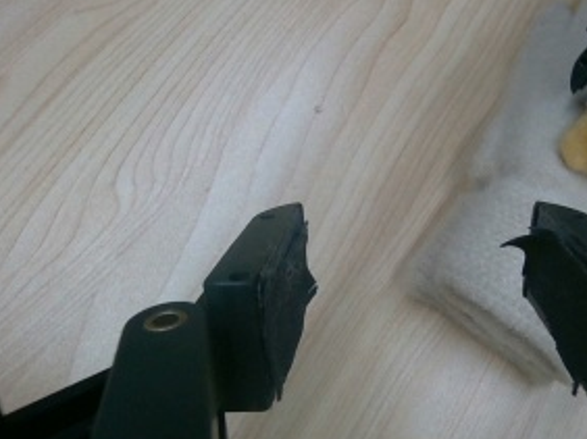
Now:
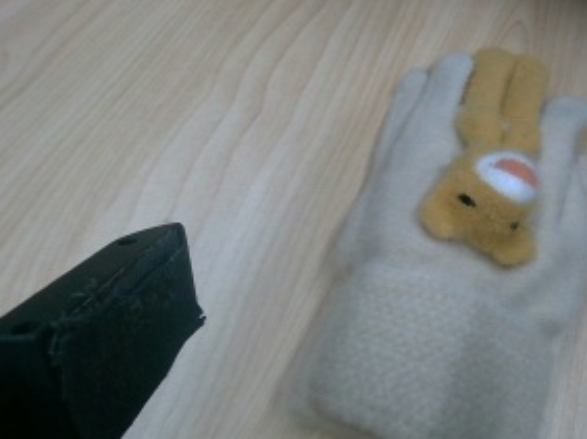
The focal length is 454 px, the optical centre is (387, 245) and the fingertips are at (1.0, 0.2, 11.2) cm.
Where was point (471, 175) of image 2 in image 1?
out of view
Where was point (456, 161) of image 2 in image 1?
out of view
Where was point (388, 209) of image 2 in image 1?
[528, 134]
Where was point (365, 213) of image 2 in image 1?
[502, 134]
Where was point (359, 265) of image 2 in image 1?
[495, 178]
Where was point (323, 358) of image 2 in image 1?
[460, 248]
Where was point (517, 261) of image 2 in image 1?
out of view
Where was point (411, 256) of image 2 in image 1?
[544, 180]
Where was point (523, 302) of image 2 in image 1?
out of view
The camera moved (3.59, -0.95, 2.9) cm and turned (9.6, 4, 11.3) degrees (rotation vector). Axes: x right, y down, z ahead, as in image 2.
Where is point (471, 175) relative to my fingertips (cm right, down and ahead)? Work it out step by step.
In image 1: out of view, so can't triangulate
Depth ≈ 14.6 cm
Right of the camera = (x − centre x) × depth ÷ focal length = (471 − 387) × 14.6 ÷ 454 = 2.7 cm
Down from the camera = (y − centre y) × depth ÷ focal length = (175 − 245) × 14.6 ÷ 454 = -2.3 cm
Offset = (right, down, depth) − fingertips = (2.7, -2.3, 14.6) − (1.0, 0.2, 11.2) = (1.7, -2.5, 3.4) cm
Between the fingers? no
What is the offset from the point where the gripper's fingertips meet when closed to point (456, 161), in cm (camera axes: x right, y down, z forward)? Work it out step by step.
In image 1: out of view, so can't triangulate
Depth ≈ 15.6 cm
Right of the camera = (x − centre x) × depth ÷ focal length = (456 − 387) × 15.6 ÷ 454 = 2.4 cm
Down from the camera = (y − centre y) × depth ÷ focal length = (161 − 245) × 15.6 ÷ 454 = -2.9 cm
Offset = (right, down, depth) − fingertips = (2.4, -2.9, 15.6) − (1.0, 0.2, 11.2) = (1.4, -3.1, 4.4) cm
Between the fingers? no
